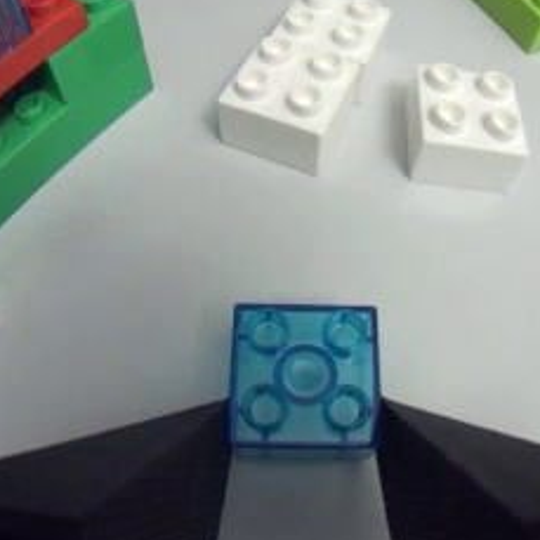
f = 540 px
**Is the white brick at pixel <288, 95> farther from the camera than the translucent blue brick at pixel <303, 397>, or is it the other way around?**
I'd go with the white brick.

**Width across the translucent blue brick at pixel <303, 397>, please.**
1.2 inches wide.

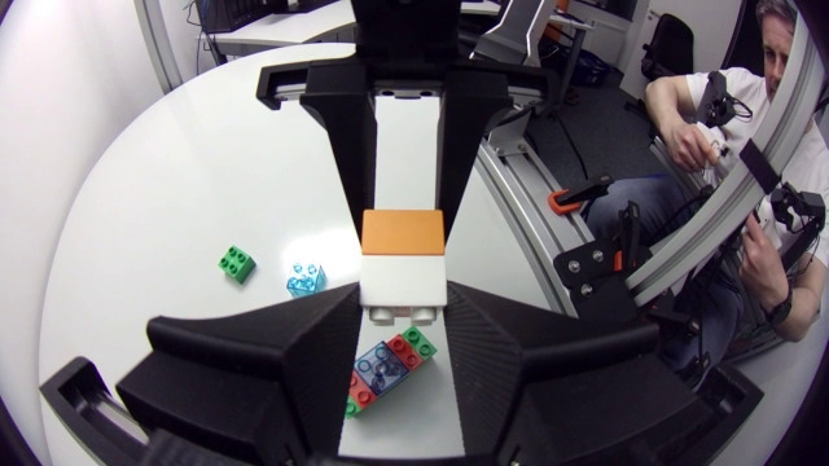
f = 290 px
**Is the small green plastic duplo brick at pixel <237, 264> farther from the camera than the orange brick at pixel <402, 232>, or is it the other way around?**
I'd go with the small green plastic duplo brick.

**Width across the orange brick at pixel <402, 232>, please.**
0.7 inches wide.

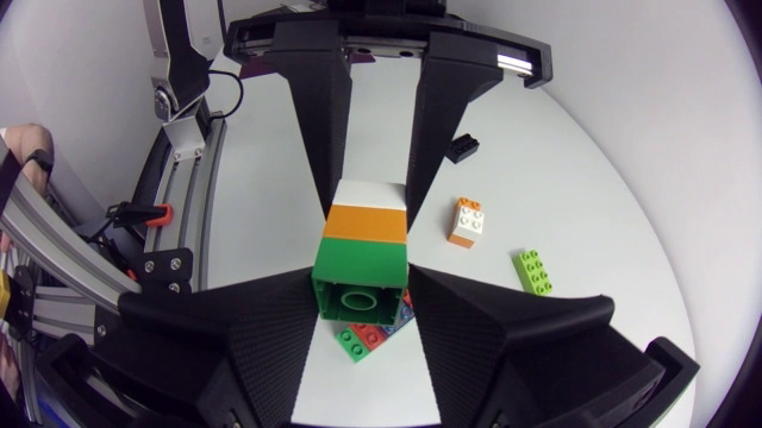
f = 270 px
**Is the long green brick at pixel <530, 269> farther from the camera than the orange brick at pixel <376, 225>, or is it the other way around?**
I'd go with the long green brick.

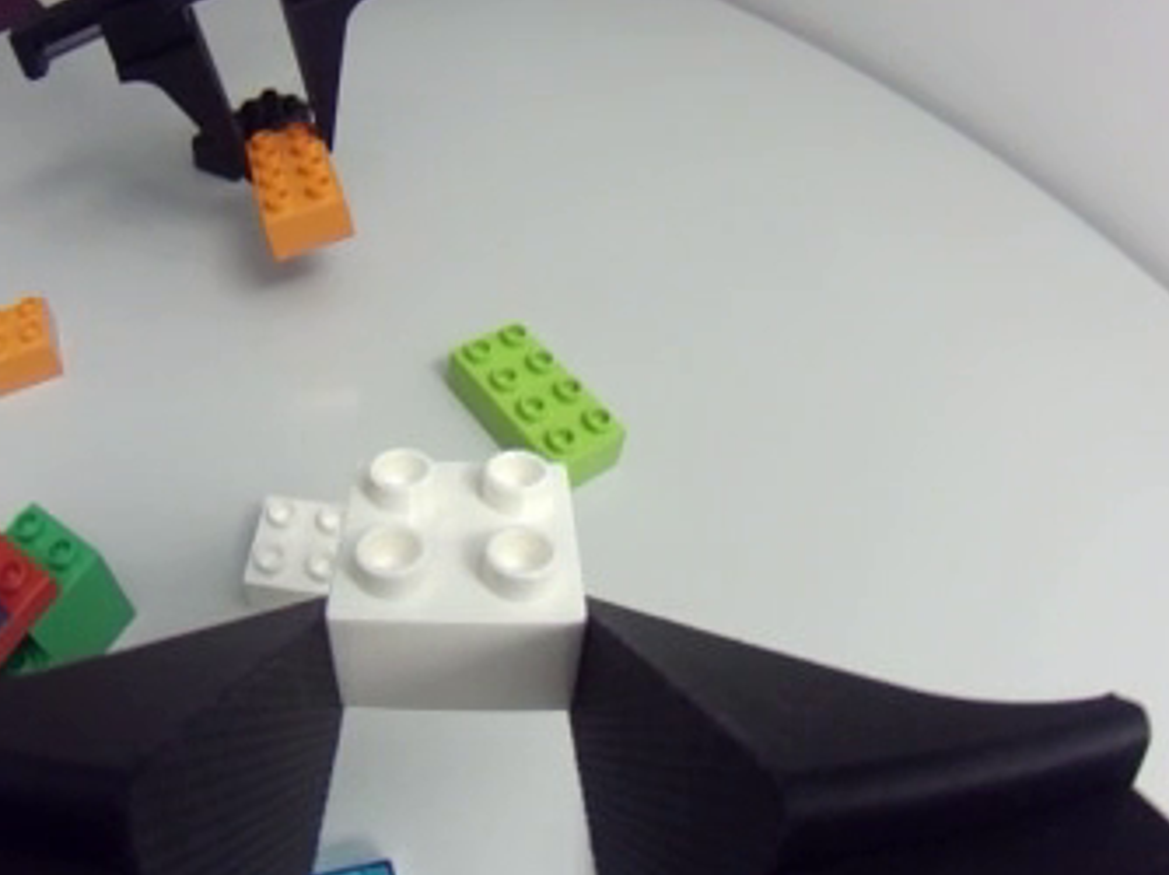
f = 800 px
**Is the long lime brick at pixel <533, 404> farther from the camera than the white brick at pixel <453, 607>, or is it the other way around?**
I'd go with the long lime brick.

